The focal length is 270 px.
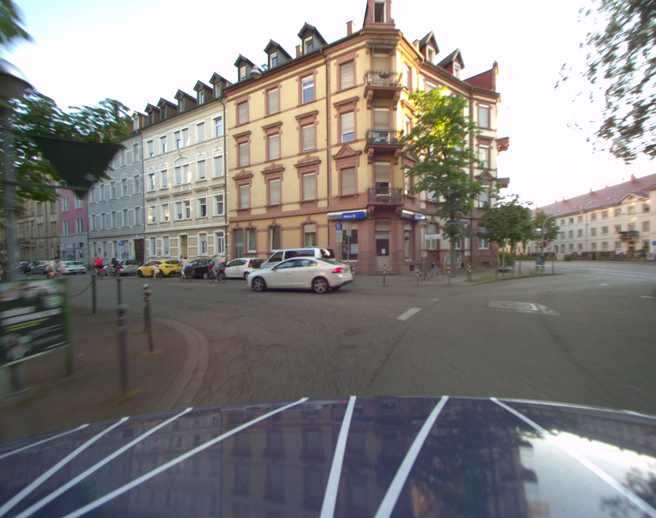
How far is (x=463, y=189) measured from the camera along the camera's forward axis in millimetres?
13828

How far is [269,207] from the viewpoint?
2234 centimetres

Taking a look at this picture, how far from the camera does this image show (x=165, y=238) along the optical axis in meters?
30.7

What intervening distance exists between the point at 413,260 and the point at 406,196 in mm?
4633

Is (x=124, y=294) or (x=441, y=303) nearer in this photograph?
(x=441, y=303)

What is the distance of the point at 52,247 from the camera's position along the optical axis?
46.4 m

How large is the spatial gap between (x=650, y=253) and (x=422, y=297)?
46997mm

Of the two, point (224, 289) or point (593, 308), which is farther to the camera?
point (224, 289)

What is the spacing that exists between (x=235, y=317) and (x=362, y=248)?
11579 mm

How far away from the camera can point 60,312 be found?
12.2ft

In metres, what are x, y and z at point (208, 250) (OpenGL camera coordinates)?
(-10.98, 0.81, -26.66)

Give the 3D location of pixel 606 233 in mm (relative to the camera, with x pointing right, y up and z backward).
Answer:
(53531, 4898, -47413)

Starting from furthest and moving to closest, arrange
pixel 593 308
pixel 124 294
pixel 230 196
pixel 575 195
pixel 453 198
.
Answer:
pixel 575 195, pixel 230 196, pixel 453 198, pixel 124 294, pixel 593 308

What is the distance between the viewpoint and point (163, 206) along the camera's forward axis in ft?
100

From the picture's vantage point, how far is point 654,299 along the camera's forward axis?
839 centimetres

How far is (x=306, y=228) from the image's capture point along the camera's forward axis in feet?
68.4

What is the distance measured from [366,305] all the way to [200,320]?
4722mm

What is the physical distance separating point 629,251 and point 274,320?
55.5 metres

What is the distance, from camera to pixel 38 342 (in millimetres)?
3550

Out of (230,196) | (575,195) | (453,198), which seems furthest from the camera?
(575,195)

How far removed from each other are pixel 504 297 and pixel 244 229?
797 inches

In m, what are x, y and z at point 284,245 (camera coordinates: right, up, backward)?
(-3.28, 1.04, -21.77)

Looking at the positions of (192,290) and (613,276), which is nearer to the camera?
(192,290)
